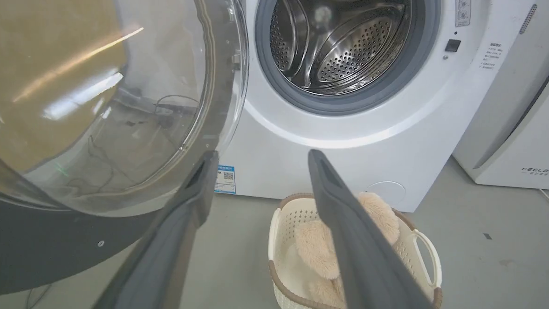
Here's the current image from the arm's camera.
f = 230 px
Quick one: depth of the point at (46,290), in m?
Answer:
The depth is 0.472 metres.
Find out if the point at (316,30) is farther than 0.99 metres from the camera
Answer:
No.
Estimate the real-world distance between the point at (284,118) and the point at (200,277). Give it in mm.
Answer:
Roughly 421 millimetres.
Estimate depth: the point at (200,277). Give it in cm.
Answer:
Approximately 53.4 centimetres.
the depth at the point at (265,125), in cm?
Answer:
Somewhere near 54.3 centimetres.
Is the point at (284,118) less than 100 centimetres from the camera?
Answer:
Yes.
